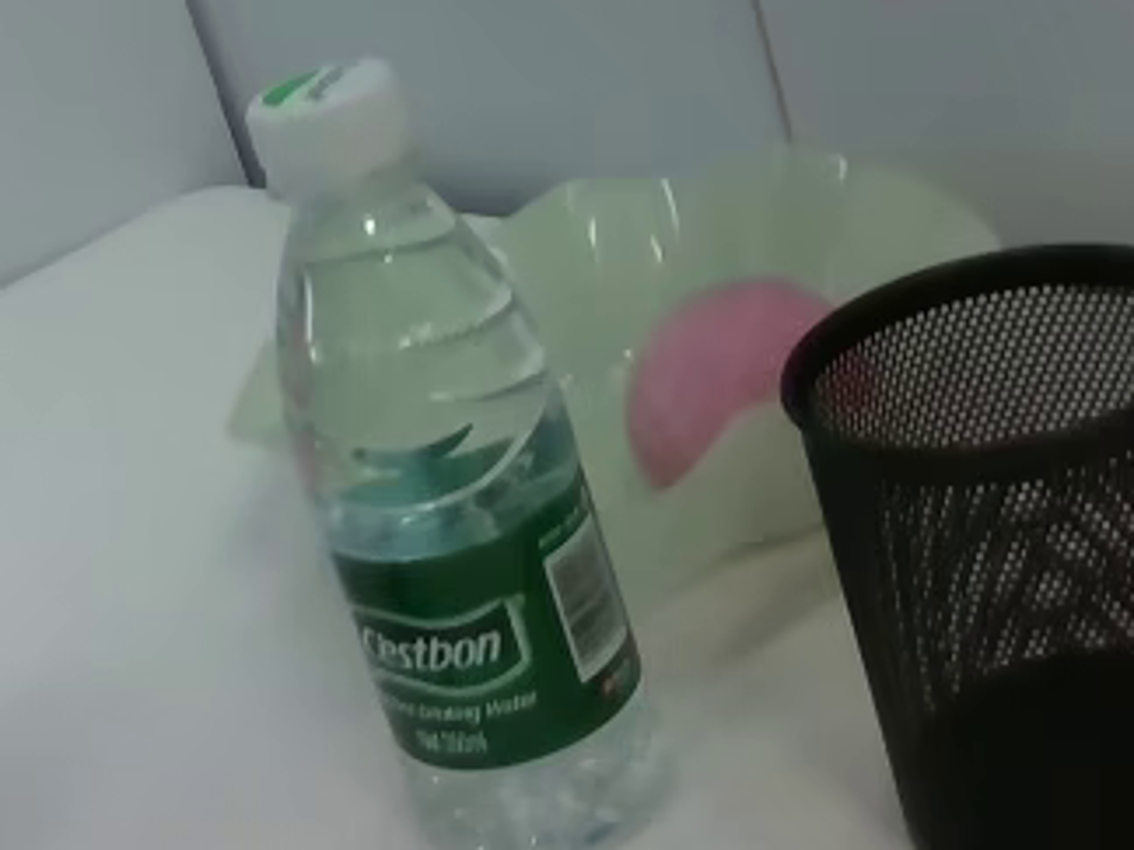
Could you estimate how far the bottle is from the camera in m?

about 0.437 meters

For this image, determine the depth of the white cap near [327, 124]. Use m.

about 0.419 meters

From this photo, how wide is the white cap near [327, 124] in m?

about 0.031 meters

